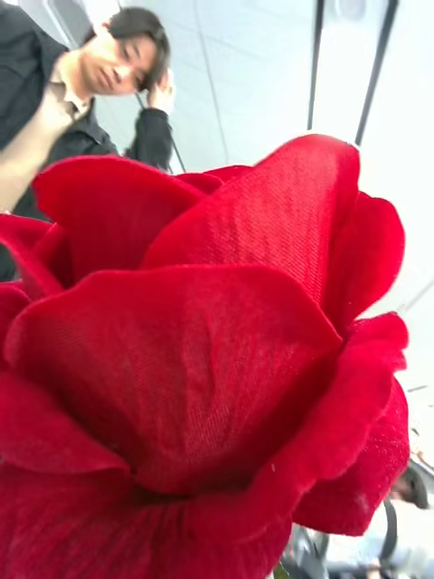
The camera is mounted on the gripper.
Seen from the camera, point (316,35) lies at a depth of 161.4 cm.
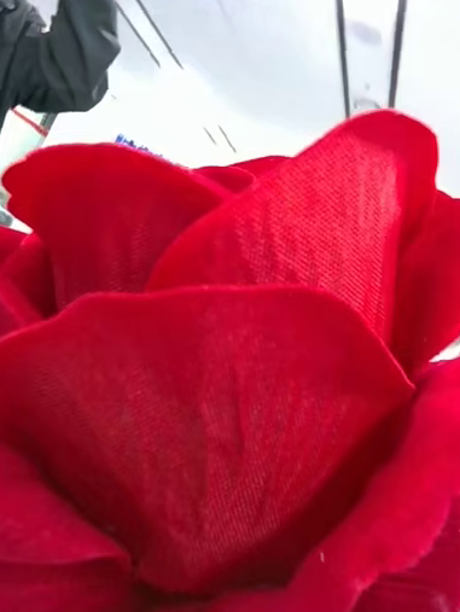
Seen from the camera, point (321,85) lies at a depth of 326.6 cm.
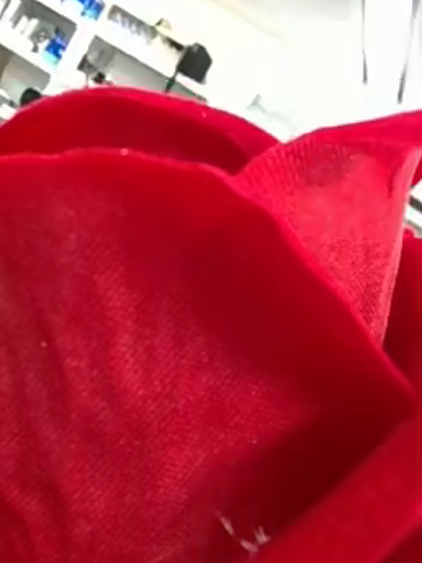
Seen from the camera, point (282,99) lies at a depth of 581.8 cm.
